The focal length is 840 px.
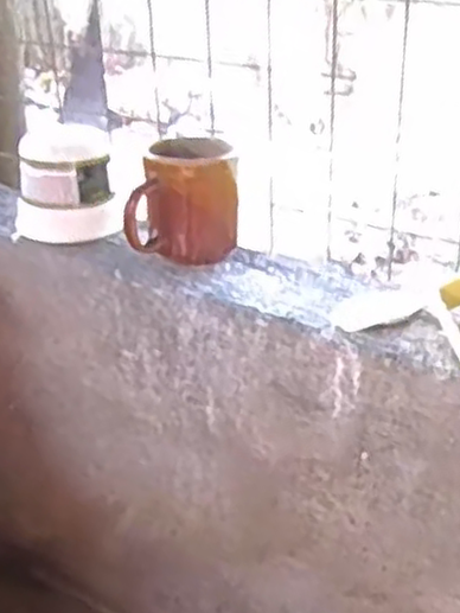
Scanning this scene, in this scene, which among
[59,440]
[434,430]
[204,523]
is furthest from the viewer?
[59,440]

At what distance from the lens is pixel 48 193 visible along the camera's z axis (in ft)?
2.30

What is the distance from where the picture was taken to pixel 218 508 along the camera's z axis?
70.7cm

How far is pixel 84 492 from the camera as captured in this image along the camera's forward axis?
80.3 cm

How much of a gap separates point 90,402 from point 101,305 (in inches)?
4.24

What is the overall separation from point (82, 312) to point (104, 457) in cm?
14.8

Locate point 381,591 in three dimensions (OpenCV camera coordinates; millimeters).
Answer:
(114, 216, 630)

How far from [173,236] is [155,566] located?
32.4 cm

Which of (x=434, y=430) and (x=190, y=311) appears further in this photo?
(x=190, y=311)

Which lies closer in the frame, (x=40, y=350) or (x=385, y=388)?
(x=385, y=388)

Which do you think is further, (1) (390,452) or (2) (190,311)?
(2) (190,311)

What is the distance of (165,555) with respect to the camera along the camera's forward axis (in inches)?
30.26

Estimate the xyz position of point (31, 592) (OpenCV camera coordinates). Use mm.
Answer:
(-223, 322, 954)

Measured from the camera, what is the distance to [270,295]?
62.1 cm

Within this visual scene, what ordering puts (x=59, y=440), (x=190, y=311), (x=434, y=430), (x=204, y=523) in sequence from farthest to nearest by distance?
(x=59, y=440) > (x=204, y=523) > (x=190, y=311) > (x=434, y=430)

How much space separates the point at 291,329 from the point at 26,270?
26.1cm

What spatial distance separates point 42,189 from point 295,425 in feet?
0.93

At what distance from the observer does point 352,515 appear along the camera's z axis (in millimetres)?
616

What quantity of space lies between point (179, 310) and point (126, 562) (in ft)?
1.00

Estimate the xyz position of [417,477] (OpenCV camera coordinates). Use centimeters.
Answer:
(12.8, 11.7, 56.8)

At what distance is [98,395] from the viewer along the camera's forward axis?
73.4 cm

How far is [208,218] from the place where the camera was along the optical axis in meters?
0.65

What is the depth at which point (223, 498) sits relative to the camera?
69.7cm
